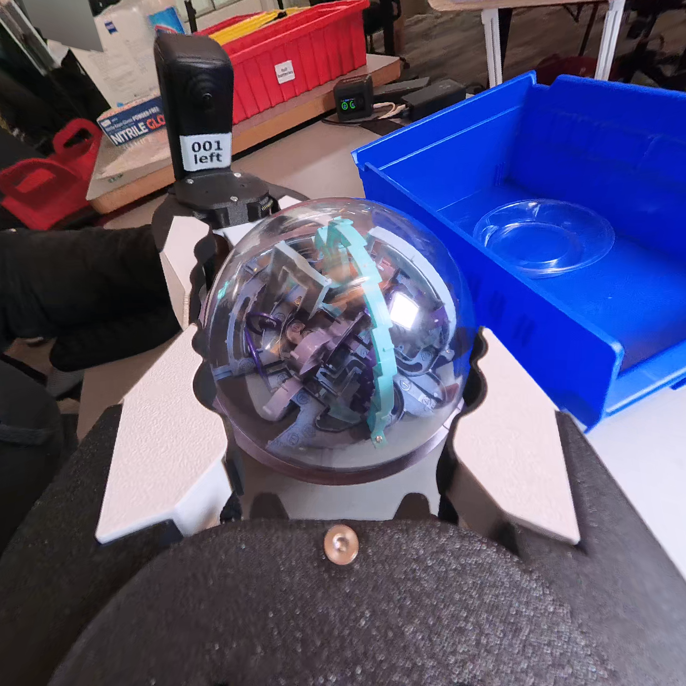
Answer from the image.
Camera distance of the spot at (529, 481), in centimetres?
6.3cm

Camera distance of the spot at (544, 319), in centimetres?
15.0cm

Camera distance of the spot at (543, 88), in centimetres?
28.9cm

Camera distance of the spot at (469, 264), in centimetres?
19.1cm

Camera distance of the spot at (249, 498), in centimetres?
21.6cm

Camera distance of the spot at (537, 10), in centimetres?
307.6cm

